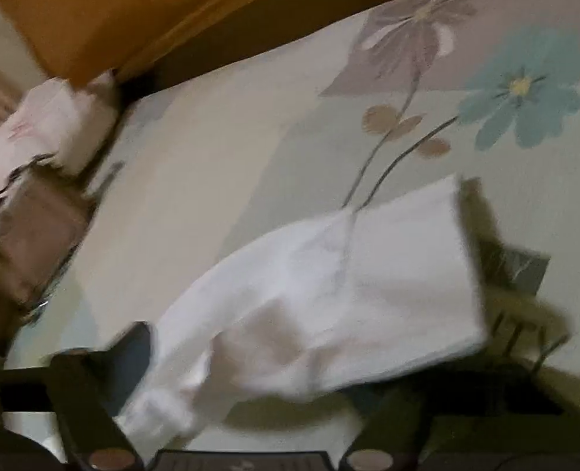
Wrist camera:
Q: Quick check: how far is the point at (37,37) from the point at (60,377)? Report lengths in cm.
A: 129.4 cm.
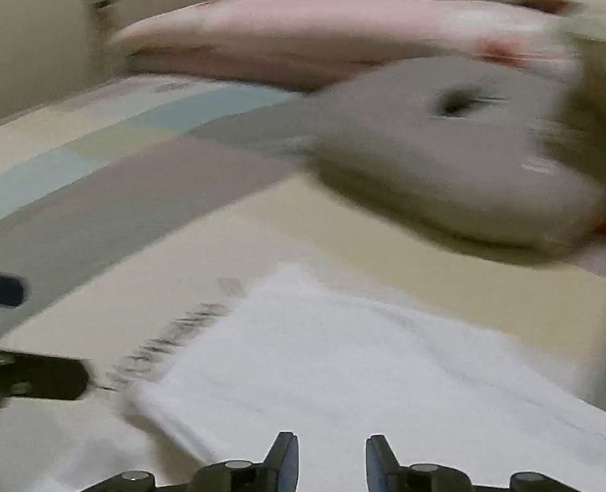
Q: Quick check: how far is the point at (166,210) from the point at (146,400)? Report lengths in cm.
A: 25.7 cm.
